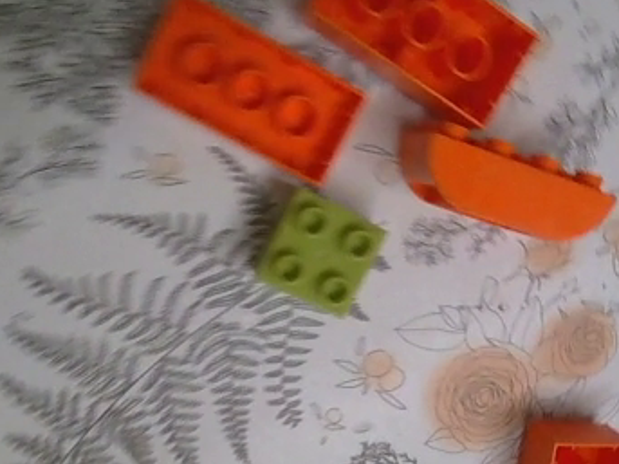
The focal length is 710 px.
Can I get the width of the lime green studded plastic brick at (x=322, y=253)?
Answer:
Maybe 1.2 in.
